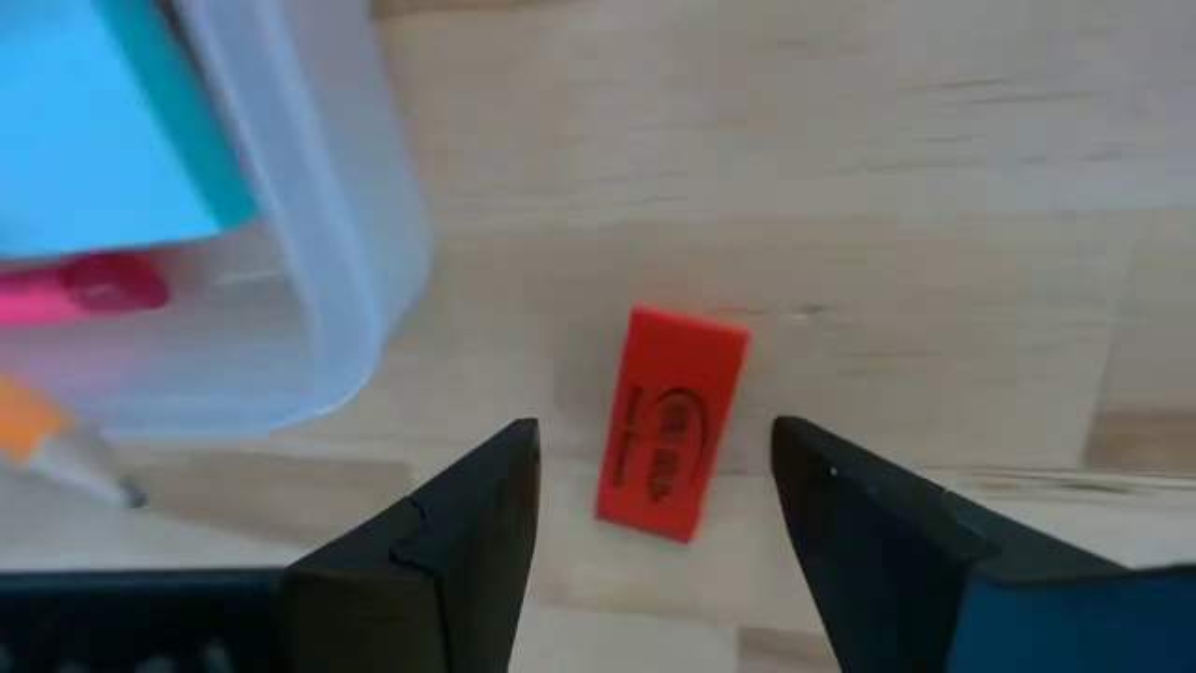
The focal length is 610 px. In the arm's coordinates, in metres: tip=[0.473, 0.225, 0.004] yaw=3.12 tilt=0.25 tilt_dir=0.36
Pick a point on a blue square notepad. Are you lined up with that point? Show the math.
Blue square notepad: at (122, 178)
Going straight down, the gripper lands at: (669, 442)
Error right in the picture ≈ -0.078 m
Error up in the picture ≈ 0.047 m
Picture right, in the arm's axes = (cos(yaw), sin(yaw)) = (cos(3.12), sin(3.12)) = (-1.000, 0.022)
Picture up, in the arm's axes = (-sin(yaw), cos(yaw)) = (-0.022, -1.000)
Move = error right · picture right + error up · picture up = -0.078 · (-1.000, 0.022) + 0.047 · (-0.022, -1.000) = (0.077, -0.049) m
Target = tip + move = (0.473, 0.225) + (0.077, -0.049) = (0.550, 0.176) m
Distance to move = √(0.077² + (-0.049)²) = 0.091 m
Lined up (within 0.02 m)? 0.091 ≥ 0.02, so no
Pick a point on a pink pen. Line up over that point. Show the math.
Pink pen: at (98, 286)
Going straight down, the gripper lands at: (669, 442)
Error right in the picture ≈ -0.107 m
Error up in the picture ≈ 0.025 m
Picture right, in the arm's axes = (cos(yaw), sin(yaw)) = (cos(3.12), sin(3.12)) = (-1.000, 0.022)
Picture up, in the arm's axes = (-sin(yaw), cos(yaw)) = (-0.022, -1.000)
Move = error right · picture right + error up · picture up = -0.107 · (-1.000, 0.022) + 0.025 · (-0.022, -1.000) = (0.106, -0.027) m
Target = tip + move = (0.473, 0.225) + (0.106, -0.027) = (0.579, 0.198) m
Distance to move = √(0.106² + (-0.027)²) = 0.109 m
Already lined up (within 0.02 m)? 0.109 ≥ 0.02, so no
